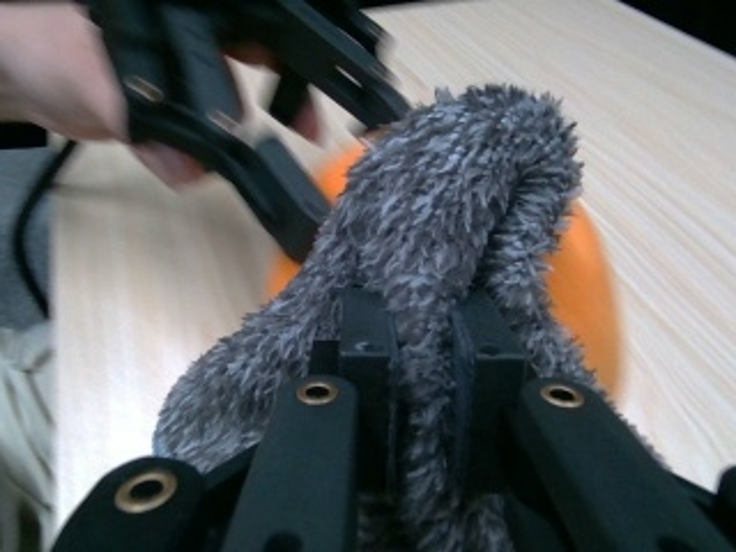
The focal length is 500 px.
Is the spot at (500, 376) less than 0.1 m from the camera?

Yes.

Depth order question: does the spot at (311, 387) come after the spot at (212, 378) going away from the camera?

No.

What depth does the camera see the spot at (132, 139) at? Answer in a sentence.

The spot at (132, 139) sits about 0.149 m away.

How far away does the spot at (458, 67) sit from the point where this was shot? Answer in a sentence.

The depth is 0.449 m.

